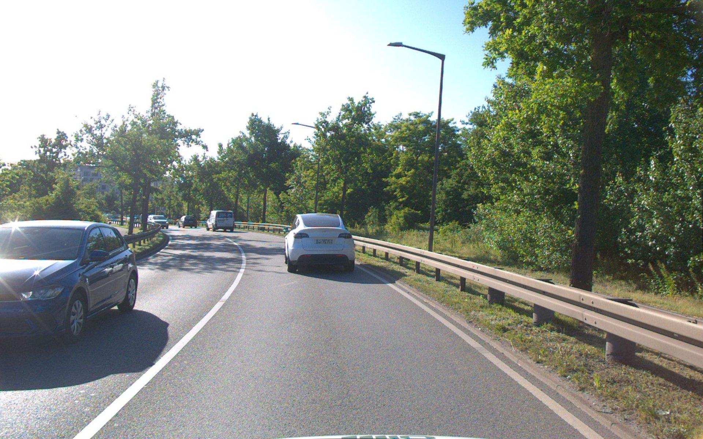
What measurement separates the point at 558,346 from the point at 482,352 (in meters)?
0.83

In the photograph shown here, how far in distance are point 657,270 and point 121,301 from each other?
1242 cm

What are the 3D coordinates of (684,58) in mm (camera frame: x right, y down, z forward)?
(5051, -2319, 9140)

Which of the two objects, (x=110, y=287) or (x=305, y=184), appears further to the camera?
(x=305, y=184)

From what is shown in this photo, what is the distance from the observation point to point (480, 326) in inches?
319

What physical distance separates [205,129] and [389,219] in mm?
16824

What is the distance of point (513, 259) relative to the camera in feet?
70.1

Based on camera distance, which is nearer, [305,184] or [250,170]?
[250,170]

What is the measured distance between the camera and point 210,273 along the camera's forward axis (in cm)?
1612

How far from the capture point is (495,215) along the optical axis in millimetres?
26494

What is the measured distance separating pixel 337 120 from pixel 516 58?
22708mm

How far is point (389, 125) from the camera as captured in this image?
6076 centimetres

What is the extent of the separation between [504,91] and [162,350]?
53.3 feet

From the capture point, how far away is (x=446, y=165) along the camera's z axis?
5435 centimetres

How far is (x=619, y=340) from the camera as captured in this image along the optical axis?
6.00 metres

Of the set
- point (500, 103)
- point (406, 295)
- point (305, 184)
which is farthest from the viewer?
point (305, 184)

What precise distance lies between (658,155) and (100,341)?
52.9 ft

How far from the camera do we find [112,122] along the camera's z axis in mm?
28016

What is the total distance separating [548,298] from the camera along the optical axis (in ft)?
23.4

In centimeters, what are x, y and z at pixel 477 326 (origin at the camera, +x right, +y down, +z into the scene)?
(165, 145, 811)

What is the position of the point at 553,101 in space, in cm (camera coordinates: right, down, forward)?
(250, -138, 751)

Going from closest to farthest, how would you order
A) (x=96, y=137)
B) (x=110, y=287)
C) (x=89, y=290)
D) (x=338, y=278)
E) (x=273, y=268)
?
(x=89, y=290) → (x=110, y=287) → (x=338, y=278) → (x=273, y=268) → (x=96, y=137)

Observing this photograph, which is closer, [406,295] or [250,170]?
[406,295]
